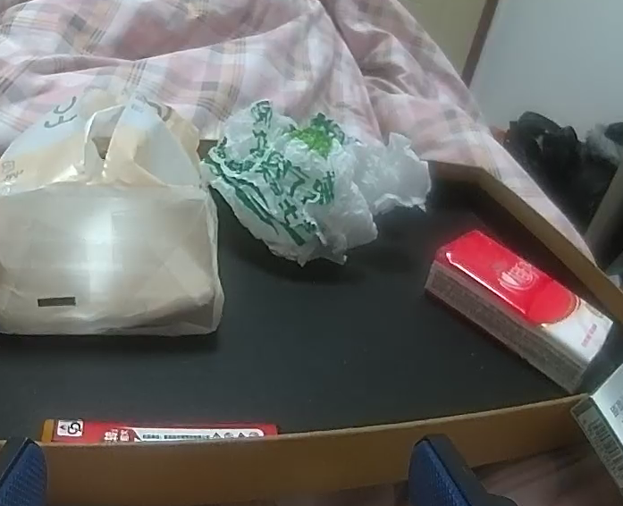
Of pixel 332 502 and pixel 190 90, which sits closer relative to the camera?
pixel 332 502

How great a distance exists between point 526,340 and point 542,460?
0.058m

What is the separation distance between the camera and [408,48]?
652mm

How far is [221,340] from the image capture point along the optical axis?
0.202 m

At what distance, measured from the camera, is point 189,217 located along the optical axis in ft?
0.598

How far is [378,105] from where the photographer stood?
603 mm

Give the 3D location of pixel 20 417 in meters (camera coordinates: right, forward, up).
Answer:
(-0.089, 0.147, -0.050)

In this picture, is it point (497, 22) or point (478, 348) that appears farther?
point (497, 22)

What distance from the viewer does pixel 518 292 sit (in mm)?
241

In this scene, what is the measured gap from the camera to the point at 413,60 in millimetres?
635

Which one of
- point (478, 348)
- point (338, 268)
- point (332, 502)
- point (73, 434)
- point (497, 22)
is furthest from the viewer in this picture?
point (497, 22)

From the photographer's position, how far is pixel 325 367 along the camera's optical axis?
0.671ft

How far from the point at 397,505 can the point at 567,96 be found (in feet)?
6.458

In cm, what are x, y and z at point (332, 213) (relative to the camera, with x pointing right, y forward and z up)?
(1.0, 24.5, 1.8)

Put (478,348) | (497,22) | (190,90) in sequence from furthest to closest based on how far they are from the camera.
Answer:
1. (497,22)
2. (190,90)
3. (478,348)

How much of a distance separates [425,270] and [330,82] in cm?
33.7

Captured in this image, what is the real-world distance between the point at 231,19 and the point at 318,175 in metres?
0.318

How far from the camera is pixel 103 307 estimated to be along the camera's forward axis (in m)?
0.177

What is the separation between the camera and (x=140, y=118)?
188mm

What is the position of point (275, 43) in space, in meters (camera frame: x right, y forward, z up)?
(-0.029, 0.488, 0.196)

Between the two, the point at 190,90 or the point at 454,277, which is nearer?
the point at 454,277

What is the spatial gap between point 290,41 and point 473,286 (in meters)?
0.358

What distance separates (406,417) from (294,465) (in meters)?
0.066
